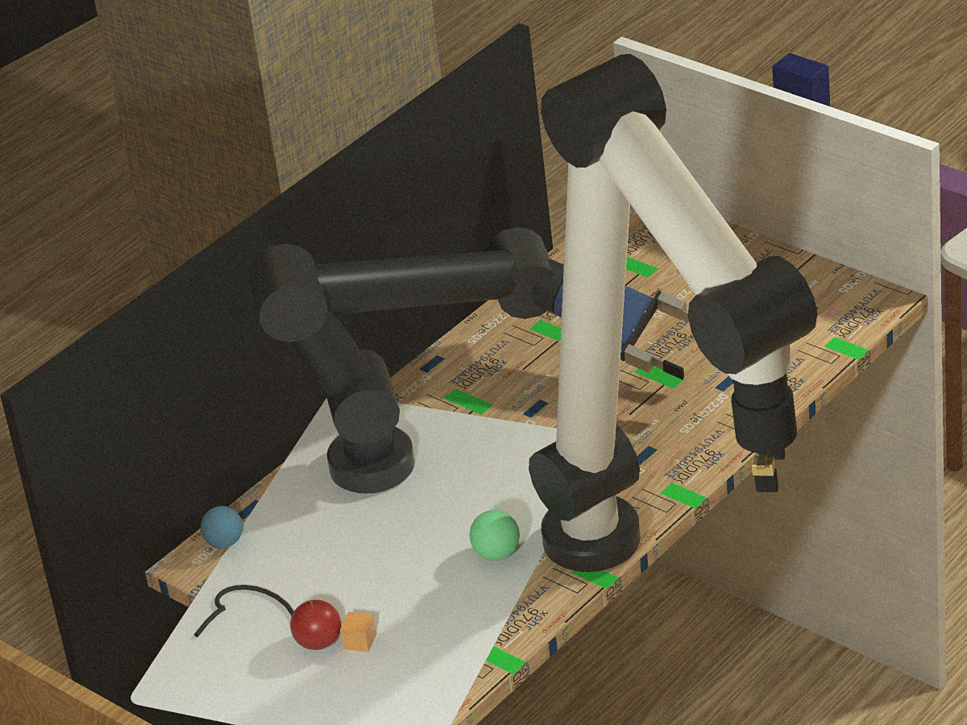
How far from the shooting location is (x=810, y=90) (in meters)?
5.950

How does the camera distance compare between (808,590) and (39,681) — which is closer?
(39,681)

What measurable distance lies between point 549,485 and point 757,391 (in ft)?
1.809

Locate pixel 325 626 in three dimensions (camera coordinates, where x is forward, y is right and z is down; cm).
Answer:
(387.8, -20.2, 33.8)

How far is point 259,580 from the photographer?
4035mm

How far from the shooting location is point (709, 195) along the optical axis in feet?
15.029

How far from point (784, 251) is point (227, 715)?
1.195 m

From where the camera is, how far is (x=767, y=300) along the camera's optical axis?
11.070 feet

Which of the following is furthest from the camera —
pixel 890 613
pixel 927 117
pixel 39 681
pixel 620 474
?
pixel 927 117

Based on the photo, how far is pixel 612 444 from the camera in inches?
153.35

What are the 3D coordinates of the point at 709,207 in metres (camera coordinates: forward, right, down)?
(3.436, 0.256, -0.176)

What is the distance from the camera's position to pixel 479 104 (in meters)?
4.645

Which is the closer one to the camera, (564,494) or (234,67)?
(564,494)

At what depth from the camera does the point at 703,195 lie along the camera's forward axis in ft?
11.301

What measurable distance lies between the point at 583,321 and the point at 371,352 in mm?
515

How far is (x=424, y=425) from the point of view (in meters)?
4.264

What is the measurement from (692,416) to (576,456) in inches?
14.94
